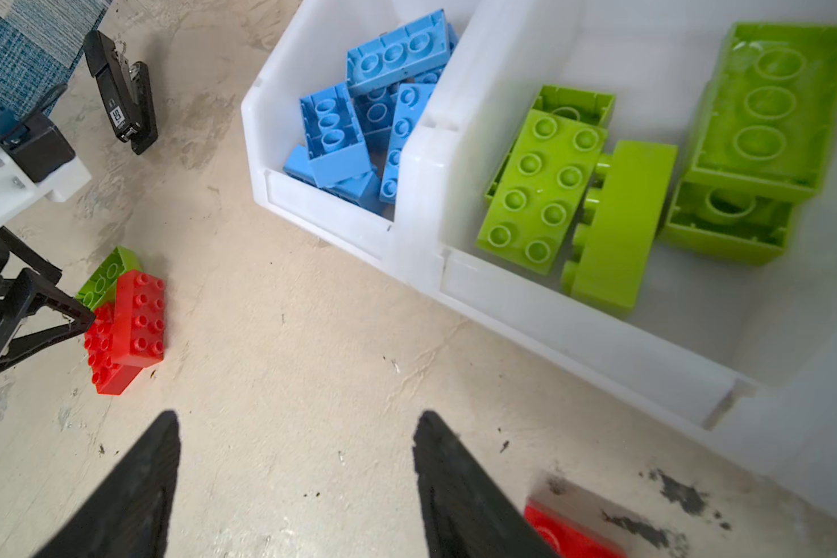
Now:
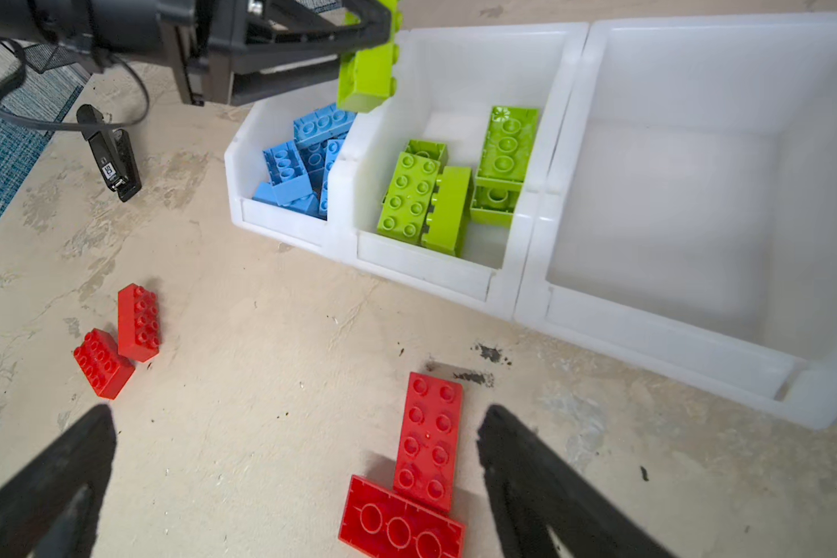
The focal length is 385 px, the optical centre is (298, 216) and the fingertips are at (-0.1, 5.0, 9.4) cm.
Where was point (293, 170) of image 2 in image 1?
[342, 133]
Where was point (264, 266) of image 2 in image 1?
[297, 264]
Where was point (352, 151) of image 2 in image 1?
[448, 110]
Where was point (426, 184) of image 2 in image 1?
[577, 171]
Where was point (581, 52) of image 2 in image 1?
out of view
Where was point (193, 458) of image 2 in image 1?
[194, 516]
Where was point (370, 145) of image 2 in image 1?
[482, 99]
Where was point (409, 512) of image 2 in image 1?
out of view
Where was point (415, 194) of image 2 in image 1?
[554, 188]
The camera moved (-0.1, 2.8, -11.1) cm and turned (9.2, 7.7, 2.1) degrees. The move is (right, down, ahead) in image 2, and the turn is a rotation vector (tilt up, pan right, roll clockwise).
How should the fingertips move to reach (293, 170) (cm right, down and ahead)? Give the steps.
Match in image 1: (342, 133)
Lens distortion: small
Without the rotation = (342, 133) rotated by (-9.2, -7.7, -2.1) degrees = (288, 196)
Shift in y = 196 - 170 = 26 px
Pixels from centre = 196 - 216 = -20 px
Depth = (focal length * move down - pixels from centre * move ahead) / shift = (385 * 2.8 - (-20) * (-11.1)) / 26 = (1078 - 222) / 26 = 856 / 26 = 32.9 cm
Right of the camera ≈ -0.4 cm
Down from the camera ≈ -3.7 cm
From the fingertips = (right, down, depth) - fingertips = (-0.4, -3.7, 32.9) - (-0.1, 5.0, 9.4) = (-0.3, -8.7, 23.5) cm
Between the fingers? no
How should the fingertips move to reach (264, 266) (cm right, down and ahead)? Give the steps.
Match in image 1: (297, 264)
Lens distortion: small
Without the rotation = (297, 264) rotated by (-9.2, -7.7, -2.1) degrees = (247, 330)
Shift in y = 330 - 266 = 64 px
Pixels from centre = 330 - 216 = 114 px
Depth = (focal length * move down - pixels from centre * move ahead) / shift = (385 * 2.8 - 114 * (-11.1)) / 64 = (1078 - (-1265.4)) / 64 = 2343.4 / 64 = 36.6 cm
Right of the camera ≈ -3.2 cm
Down from the camera ≈ 4.5 cm
From the fingertips = (right, down, depth) - fingertips = (-3.2, 4.5, 36.6) - (-0.1, 5.0, 9.4) = (-3.1, -0.5, 27.2) cm
Between the fingers? no
